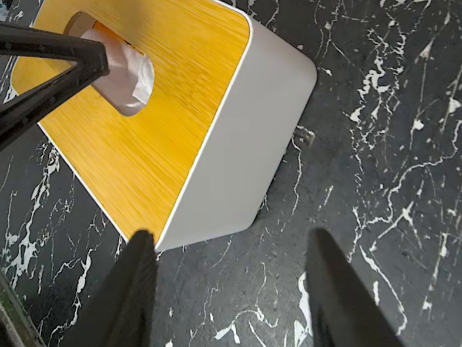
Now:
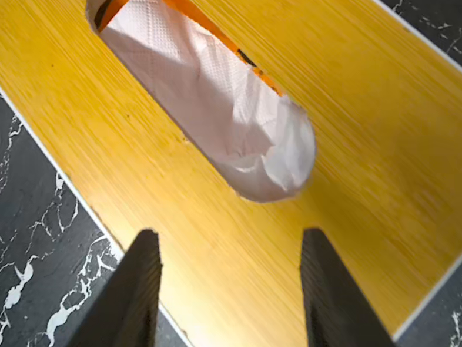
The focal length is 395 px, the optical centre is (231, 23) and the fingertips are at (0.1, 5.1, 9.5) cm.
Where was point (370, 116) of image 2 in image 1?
[176, 45]
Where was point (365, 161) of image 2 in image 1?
[175, 71]
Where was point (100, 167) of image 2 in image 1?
[81, 146]
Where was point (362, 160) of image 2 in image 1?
[174, 70]
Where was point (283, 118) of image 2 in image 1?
[142, 65]
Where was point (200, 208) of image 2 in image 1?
[110, 133]
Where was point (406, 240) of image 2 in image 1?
[194, 105]
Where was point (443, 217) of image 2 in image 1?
[210, 84]
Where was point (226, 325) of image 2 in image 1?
[123, 196]
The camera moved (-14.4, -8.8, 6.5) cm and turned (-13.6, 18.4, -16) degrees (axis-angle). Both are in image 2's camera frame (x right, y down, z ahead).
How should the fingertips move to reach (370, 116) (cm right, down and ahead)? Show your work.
Same point in image 1: (176, 45)
Lens distortion: small
Without the rotation = (176, 45) rotated by (13.6, -18.4, 16) degrees = (43, -90)
Disparity in x = 43 - 370 = -327 px
Pixels from centre = 43 - 231 = -188 px
Depth = (focal length × move right - pixels from centre × move ahead) / disparity = (395 × (-14.4) - (-188) × 6.5) / (-327) = (-5688 - (-1222)) / (-327) = -4466 / (-327) = 13.7 cm
Right of the camera ≈ 4.8 cm
Down from the camera ≈ 3.0 cm
From the fingertips = (right, down, depth) - fingertips = (4.8, 3.0, 13.7) - (0.1, 5.1, 9.5) = (4.7, -2.1, 4.2) cm
Between the fingers? no
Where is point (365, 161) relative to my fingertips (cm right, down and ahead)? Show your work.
Same point in image 1: (175, 71)
Lens distortion: small
Without the rotation = (175, 71) rotated by (13.6, -18.4, 16) degrees = (36, -61)
Disparity in x = 36 - 365 = -329 px
Pixels from centre = 36 - 231 = -195 px
Depth = (focal length × move right - pixels from centre × move ahead) / disparity = (395 × (-14.4) - (-195) × 6.5) / (-329) = (-5688 - (-1267.5)) / (-329) = -4420.5 / (-329) = 13.4 cm
Right of the camera ≈ 4.5 cm
Down from the camera ≈ 4.4 cm
From the fingertips = (right, down, depth) - fingertips = (4.5, 4.4, 13.4) - (0.1, 5.1, 9.5) = (4.4, -0.7, 3.9) cm
Between the fingers? no
